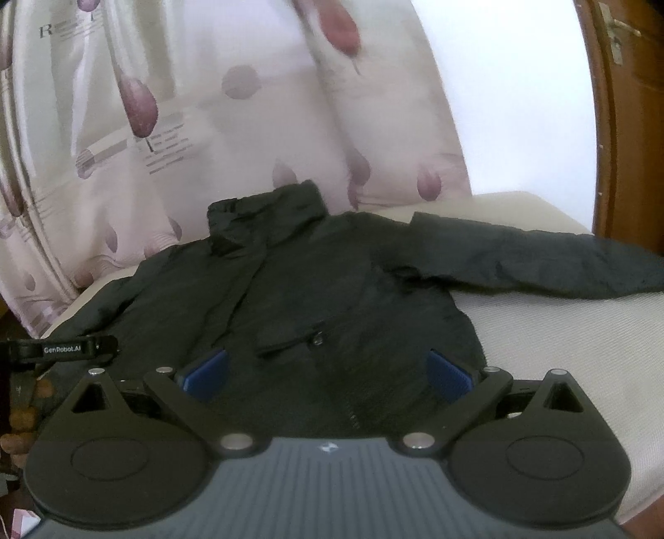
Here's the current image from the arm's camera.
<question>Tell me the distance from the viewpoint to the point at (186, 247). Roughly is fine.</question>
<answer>24 in.</answer>
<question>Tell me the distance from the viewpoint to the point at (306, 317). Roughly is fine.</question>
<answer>14 in.</answer>
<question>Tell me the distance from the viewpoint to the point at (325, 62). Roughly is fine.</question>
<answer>18 in.</answer>
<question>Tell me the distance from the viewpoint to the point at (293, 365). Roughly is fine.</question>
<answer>11 in.</answer>
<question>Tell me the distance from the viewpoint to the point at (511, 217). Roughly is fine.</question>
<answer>19 in.</answer>
